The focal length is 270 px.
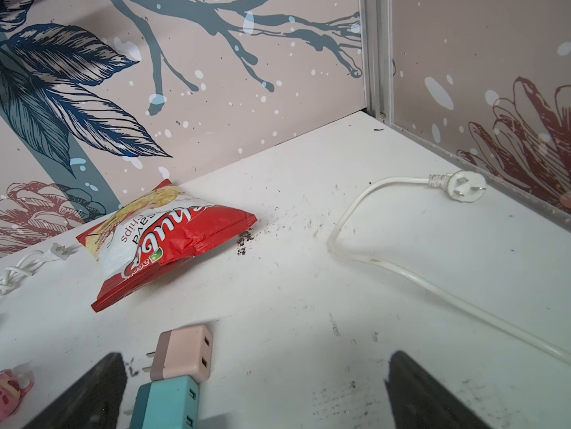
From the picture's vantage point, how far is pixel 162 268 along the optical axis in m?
0.260

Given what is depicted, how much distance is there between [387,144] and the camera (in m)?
0.433

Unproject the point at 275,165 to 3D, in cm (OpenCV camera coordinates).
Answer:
(-2.1, -8.1, 47.3)

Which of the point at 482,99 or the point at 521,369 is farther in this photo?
the point at 482,99

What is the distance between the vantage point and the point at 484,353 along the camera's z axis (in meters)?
0.206

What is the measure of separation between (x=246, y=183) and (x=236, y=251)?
0.497ft

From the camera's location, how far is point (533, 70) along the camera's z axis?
294mm

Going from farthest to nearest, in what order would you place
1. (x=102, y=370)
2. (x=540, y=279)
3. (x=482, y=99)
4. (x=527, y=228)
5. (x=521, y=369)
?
(x=482, y=99) → (x=527, y=228) → (x=540, y=279) → (x=521, y=369) → (x=102, y=370)

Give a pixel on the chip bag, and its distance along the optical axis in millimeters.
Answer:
[166,242], 273 millimeters

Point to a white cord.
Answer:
(390,267)

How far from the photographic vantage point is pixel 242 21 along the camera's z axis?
0.440 m

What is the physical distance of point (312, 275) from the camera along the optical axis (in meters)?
0.286

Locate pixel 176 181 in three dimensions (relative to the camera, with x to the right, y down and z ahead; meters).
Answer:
(-0.232, -0.066, 0.540)

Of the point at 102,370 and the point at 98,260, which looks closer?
the point at 102,370

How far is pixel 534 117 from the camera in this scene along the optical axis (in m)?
0.312

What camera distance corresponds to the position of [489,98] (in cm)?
35.1

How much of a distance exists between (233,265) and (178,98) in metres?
0.328

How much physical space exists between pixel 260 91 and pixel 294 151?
13.2cm

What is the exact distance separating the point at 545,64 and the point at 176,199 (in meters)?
0.434
